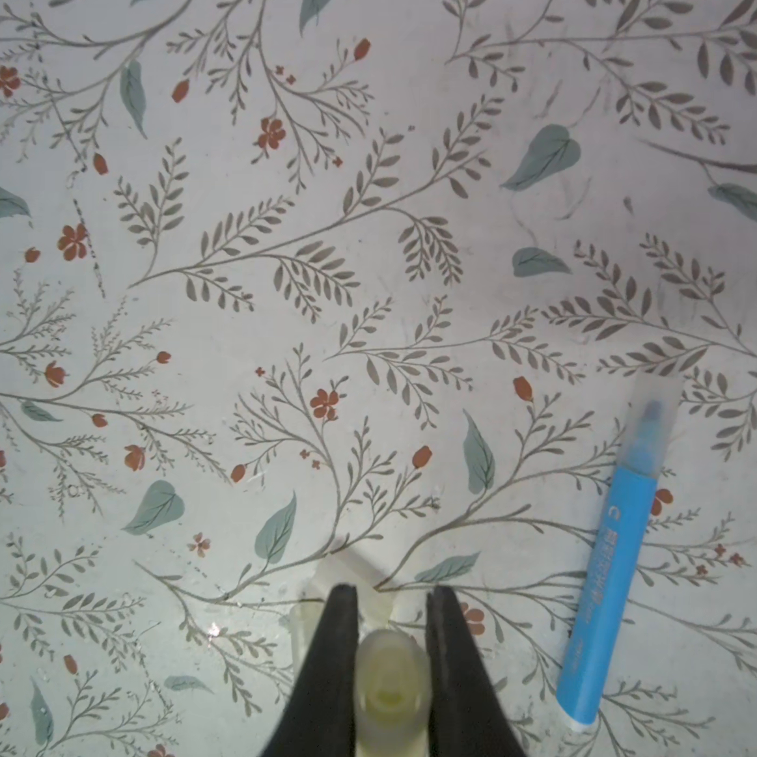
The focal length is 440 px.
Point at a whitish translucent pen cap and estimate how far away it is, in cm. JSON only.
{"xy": [656, 391], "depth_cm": 16.7}
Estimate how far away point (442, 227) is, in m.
0.185
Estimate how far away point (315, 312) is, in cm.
19.5
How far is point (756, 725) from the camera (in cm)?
17.4
